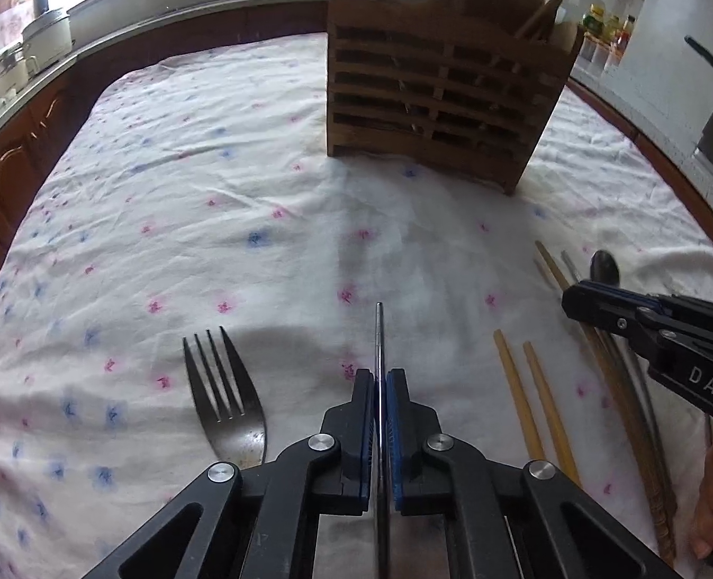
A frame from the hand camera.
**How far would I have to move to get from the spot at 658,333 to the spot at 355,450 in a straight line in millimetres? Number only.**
116

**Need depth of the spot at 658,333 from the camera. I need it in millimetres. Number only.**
82

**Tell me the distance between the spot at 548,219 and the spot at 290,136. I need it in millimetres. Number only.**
205

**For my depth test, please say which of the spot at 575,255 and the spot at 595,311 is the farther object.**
spot at 575,255

